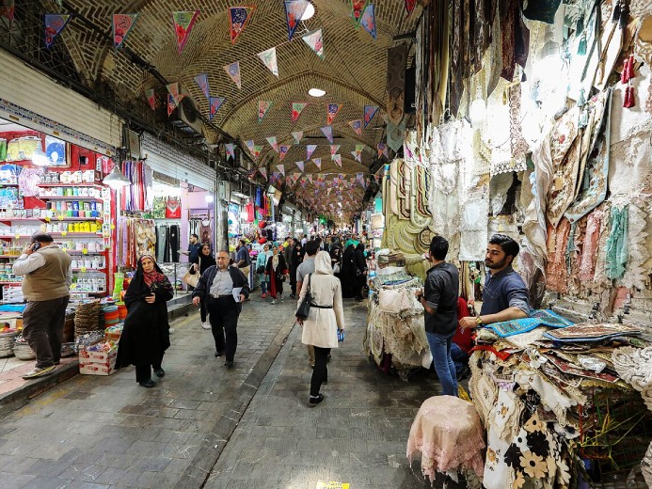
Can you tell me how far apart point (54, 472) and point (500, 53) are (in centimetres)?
516

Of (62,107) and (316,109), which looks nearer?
(62,107)

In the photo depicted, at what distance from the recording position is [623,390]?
1505 mm

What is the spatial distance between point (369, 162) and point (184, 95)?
10913 millimetres

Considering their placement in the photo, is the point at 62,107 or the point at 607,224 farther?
the point at 62,107

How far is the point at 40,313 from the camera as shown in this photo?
4.14 metres

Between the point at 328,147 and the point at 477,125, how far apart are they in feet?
45.3

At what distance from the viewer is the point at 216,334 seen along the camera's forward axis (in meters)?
5.05

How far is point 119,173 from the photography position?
20.4ft

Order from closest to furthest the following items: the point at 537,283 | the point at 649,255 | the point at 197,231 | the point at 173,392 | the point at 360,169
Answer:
the point at 649,255 < the point at 537,283 < the point at 173,392 < the point at 197,231 < the point at 360,169

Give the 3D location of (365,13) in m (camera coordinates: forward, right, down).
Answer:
(5.46, 0.62, -3.64)

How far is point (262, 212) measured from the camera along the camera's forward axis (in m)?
17.3

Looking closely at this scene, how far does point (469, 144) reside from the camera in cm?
429

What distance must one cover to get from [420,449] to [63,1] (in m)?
7.52

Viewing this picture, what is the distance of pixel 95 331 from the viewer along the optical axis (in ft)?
16.6

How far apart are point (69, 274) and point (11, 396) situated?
6.03 ft

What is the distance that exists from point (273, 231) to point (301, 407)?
542 inches

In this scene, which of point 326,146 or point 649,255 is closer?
point 649,255

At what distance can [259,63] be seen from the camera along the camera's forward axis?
30.0ft

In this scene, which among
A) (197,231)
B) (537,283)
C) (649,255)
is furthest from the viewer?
(197,231)

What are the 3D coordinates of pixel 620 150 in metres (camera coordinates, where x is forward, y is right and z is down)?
(2.25, 1.88, -0.60)

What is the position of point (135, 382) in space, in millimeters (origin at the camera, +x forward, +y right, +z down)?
(4226, -2363, 1700)

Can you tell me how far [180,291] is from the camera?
9.34 m
